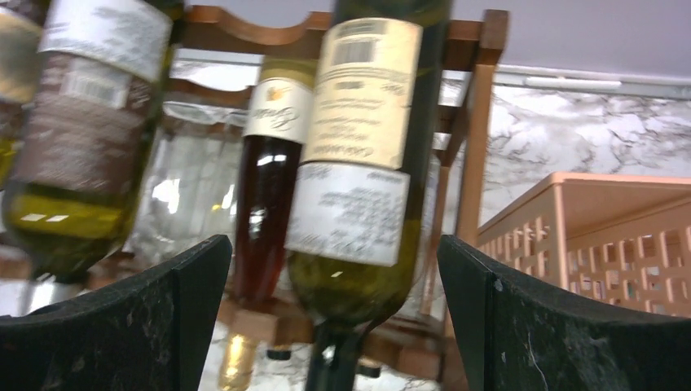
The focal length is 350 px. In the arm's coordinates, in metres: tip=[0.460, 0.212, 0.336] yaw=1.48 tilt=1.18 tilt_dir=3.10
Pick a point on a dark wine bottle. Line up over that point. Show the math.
Dark wine bottle: at (22, 75)
Spot straight below the gripper: (341, 249)
Error right in the image ≈ -0.228 m
Error up in the image ≈ 0.131 m
Image right, in the arm's axes = (cos(yaw), sin(yaw)) = (cos(1.48), sin(1.48)) = (0.091, 0.996)
Image up, in the arm's axes = (-sin(yaw), cos(yaw)) = (-0.996, 0.091)
Move = error right * image right + error up * image up = -0.228 * (0.091, 0.996) + 0.131 * (-0.996, 0.091) = (-0.151, -0.215) m
Goal = tip + move = (0.460, 0.212) + (-0.151, -0.215) = (0.309, -0.003) m
Distance to move = sqrt((-0.151)^2 + (-0.215)^2) = 0.263 m
Lined up already (within 0.02 m)? 0.263 >= 0.02, so no
